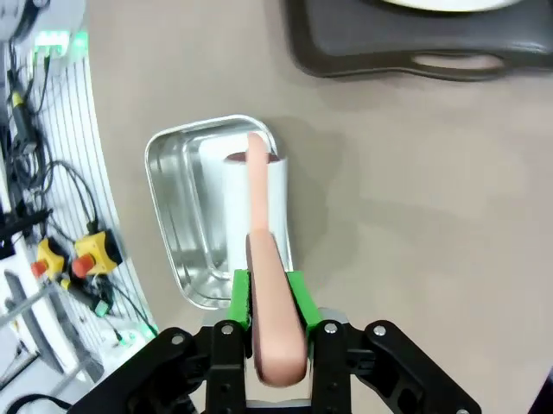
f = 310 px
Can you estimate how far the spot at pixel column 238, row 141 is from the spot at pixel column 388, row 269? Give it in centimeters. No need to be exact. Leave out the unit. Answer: 20
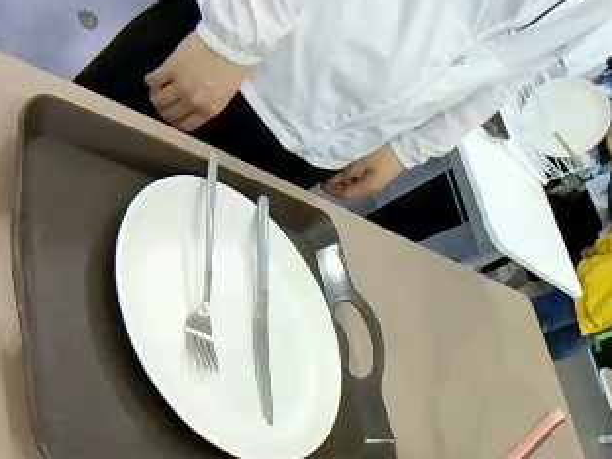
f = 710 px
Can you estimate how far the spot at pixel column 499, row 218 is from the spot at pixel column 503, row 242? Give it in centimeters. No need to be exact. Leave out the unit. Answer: 6
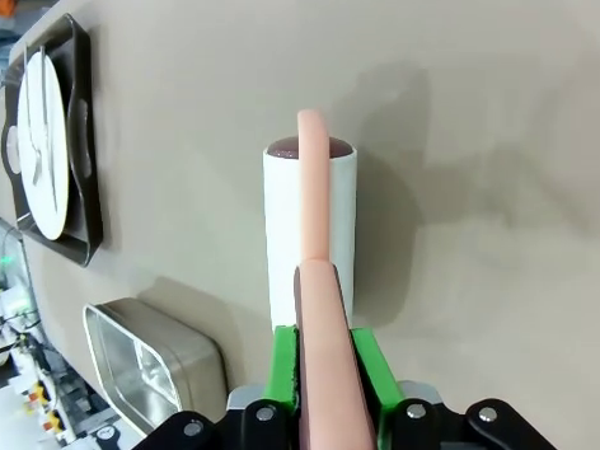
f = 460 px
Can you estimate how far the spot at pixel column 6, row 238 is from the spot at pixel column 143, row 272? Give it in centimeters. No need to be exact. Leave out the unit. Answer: 182
